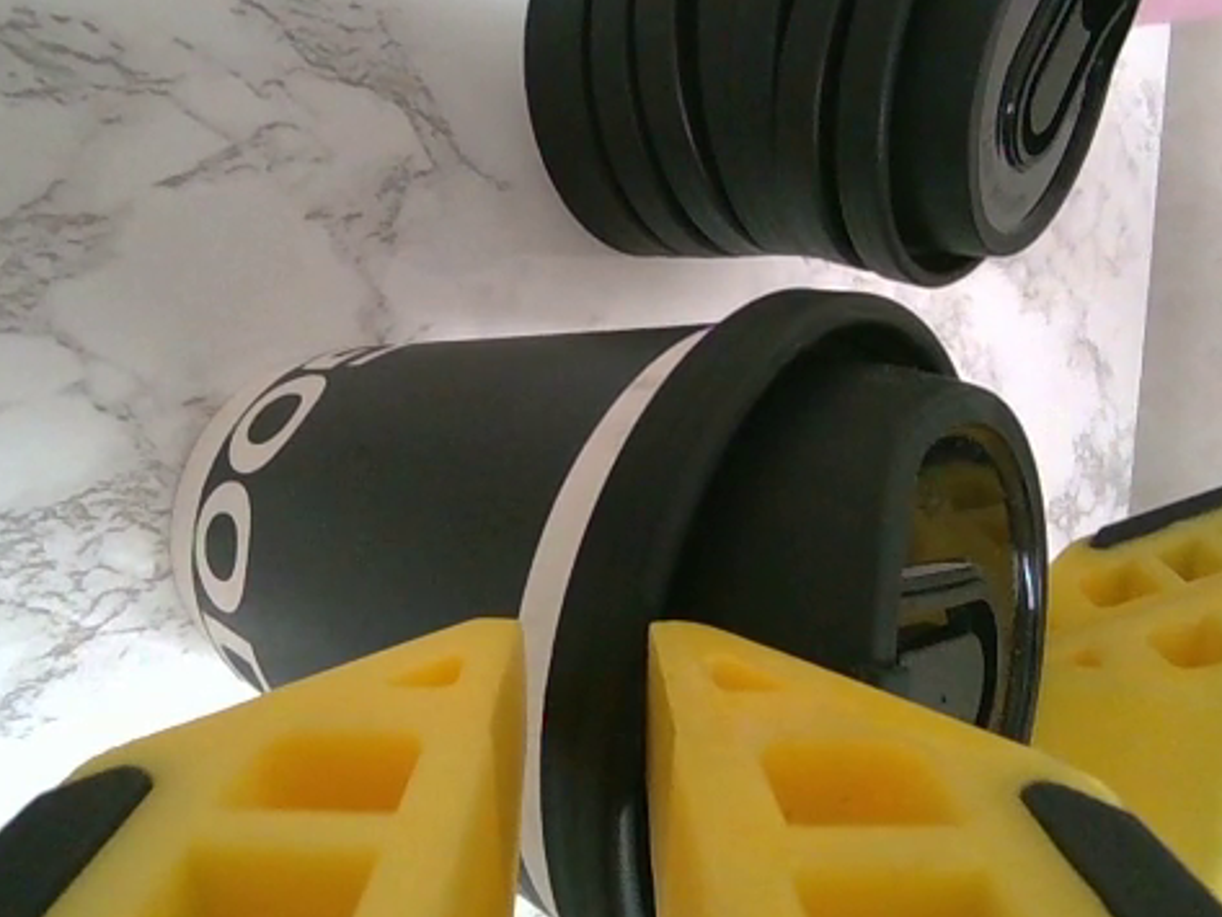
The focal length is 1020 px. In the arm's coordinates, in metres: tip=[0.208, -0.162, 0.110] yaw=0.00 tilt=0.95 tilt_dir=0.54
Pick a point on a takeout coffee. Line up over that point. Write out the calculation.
Takeout coffee: pixel (406, 489)
Going straight down, the gripper lands at: (577, 668)
Error right in the image ≈ 0.012 m (measured parallel to the ground, though from here the point appears left of the landing spot)
Error up in the image ≈ 0.009 m
Image right, in the arm's axes = (cos(yaw), sin(yaw)) = (cos(0.00), sin(0.00)) = (1.000, 0.000)
Image up, in the arm's axes = (-sin(yaw), cos(yaw)) = (0.000, 1.000)
Move = error right * image right + error up * image up = 0.012 * (1.000, 0.000) + 0.009 * (0.000, 1.000) = (0.012, 0.009) m
New position = tip + move = (0.208, -0.162) + (0.012, 0.009) = (0.220, -0.153) m
Length of the move = sqrt(0.012^2 + 0.009^2) = 0.015 m
Lined up before moving (within 0.02 m)? 0.015 < 0.02, so yes
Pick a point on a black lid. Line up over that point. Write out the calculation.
Black lid: pixel (791, 517)
Going straight down, the gripper lands at: (577, 668)
Error right in the image ≈ 0.020 m
Error up in the image ≈ 0.012 m
Image right, in the arm's axes = (cos(yaw), sin(yaw)) = (cos(0.00), sin(0.00)) = (1.000, 0.000)
Image up, in the arm's axes = (-sin(yaw), cos(yaw)) = (0.000, 1.000)
Move = error right * image right + error up * image up = 0.020 * (1.000, 0.000) + 0.012 * (0.000, 1.000) = (0.020, 0.012) m
New position = tip + move = (0.208, -0.162) + (0.020, 0.012) = (0.228, -0.150) m
Length of the move = sqrt(0.020^2 + 0.012^2) = 0.023 m
Lined up before moving (within 0.02 m)? 0.023 >= 0.02, so no
